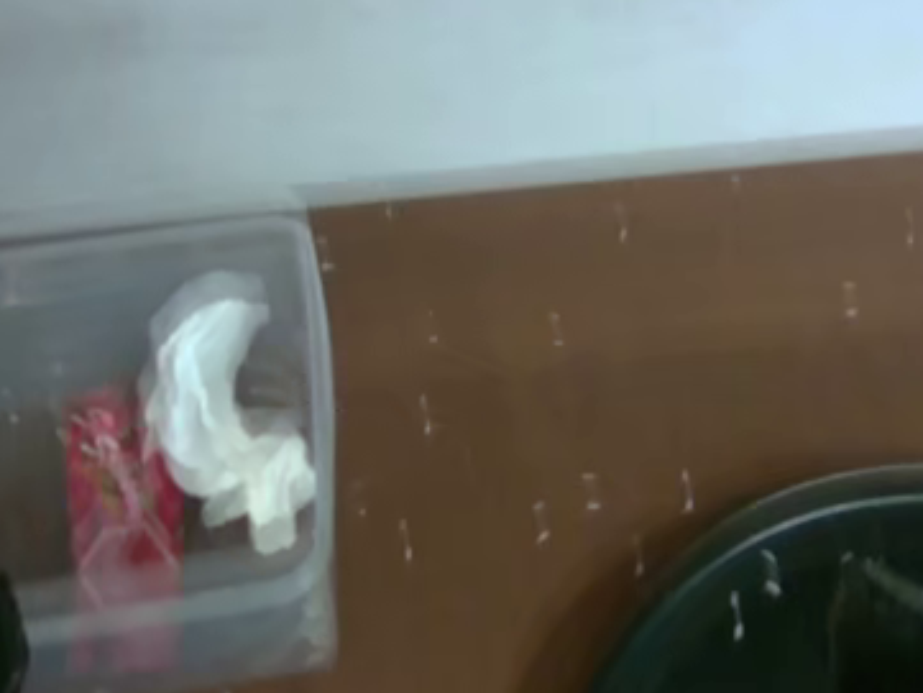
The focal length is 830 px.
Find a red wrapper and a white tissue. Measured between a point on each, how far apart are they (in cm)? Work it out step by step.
Red wrapper: pixel (126, 494), depth: about 38.1 cm
White tissue: pixel (239, 453), depth: about 37.7 cm
Gap in the image plane: about 5.6 cm
Depth gap = 38.1 - 37.7 = 0.4 cm
Straight-line distance = sqrt(gap in the image plane^2 + depth gap^2) = sqrt(5.6^2 + 0.4^2) = 5.6 cm
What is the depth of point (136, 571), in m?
0.352
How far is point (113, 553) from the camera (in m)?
0.361
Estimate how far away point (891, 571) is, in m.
0.338
